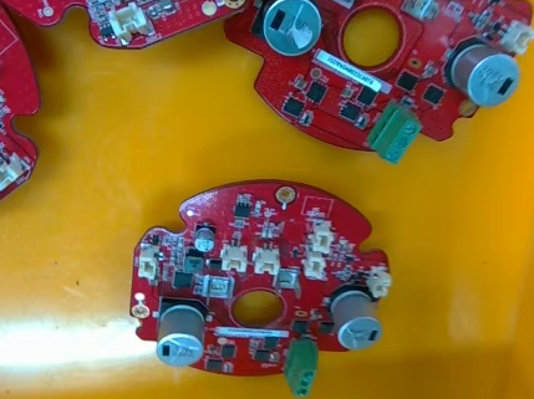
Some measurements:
<question>What's the lone circuit board's width?</question>
<answer>about 8.8 cm</answer>
<question>Work out how far the lone circuit board is from the camera's viewpoint.</question>
<answer>about 17.6 cm</answer>
